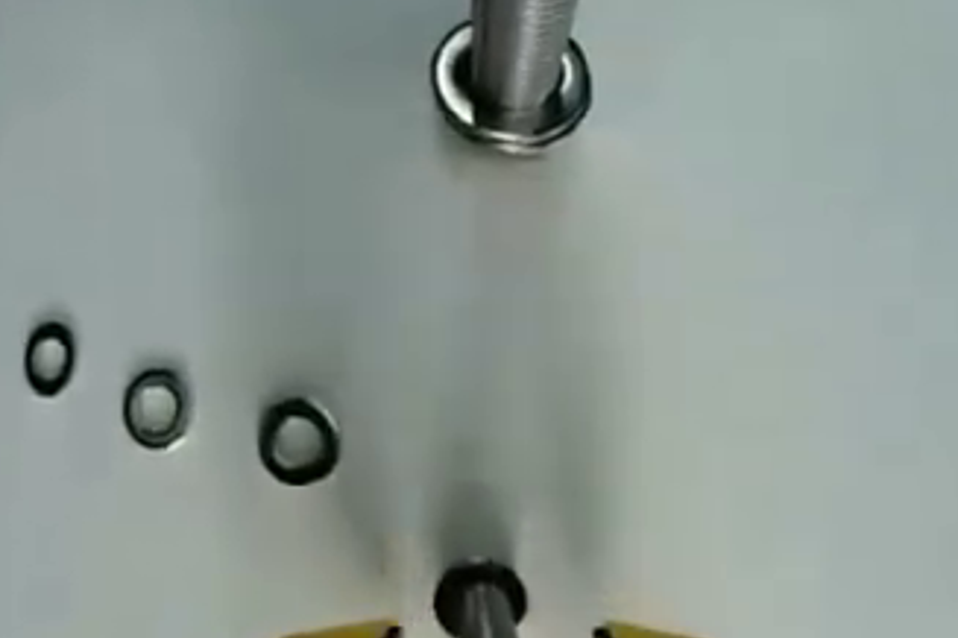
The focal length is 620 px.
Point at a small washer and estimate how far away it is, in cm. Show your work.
Position in the image: (291, 411)
Endpoints: (298, 399), (298, 484)
Apparent span = 484 - 399 = 85 px
True span ≈ 1.9 cm
Distance = focal length · true span / apparent span = 620 · 1.9 / 85 = 13.9 cm
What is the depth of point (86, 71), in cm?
15.1
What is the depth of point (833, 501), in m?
0.134
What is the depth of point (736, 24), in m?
0.154
